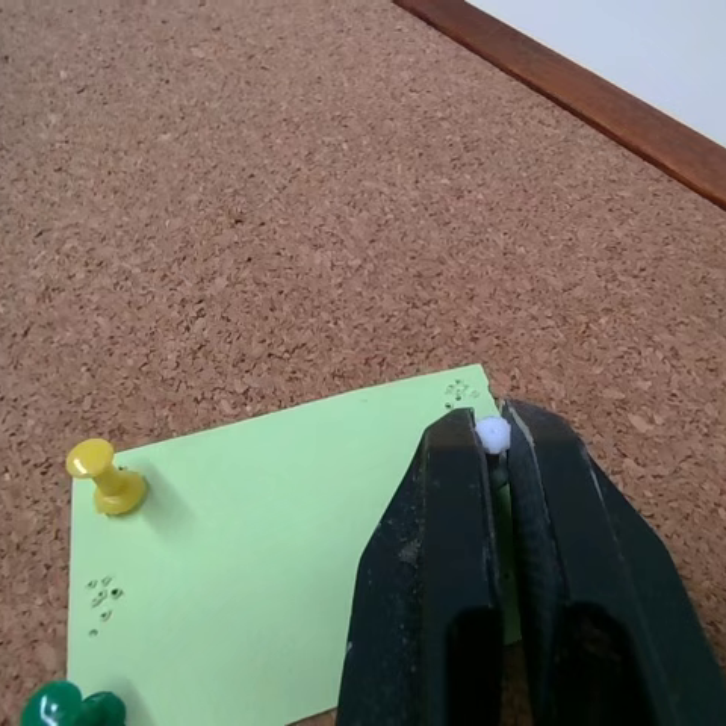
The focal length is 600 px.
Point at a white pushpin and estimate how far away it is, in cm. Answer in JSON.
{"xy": [492, 436], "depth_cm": 9.2}
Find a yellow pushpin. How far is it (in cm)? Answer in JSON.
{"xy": [105, 474], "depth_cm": 9.1}
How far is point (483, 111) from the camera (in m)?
0.169
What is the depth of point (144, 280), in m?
0.130
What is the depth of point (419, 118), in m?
0.167
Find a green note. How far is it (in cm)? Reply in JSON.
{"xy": [260, 575], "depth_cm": 9.3}
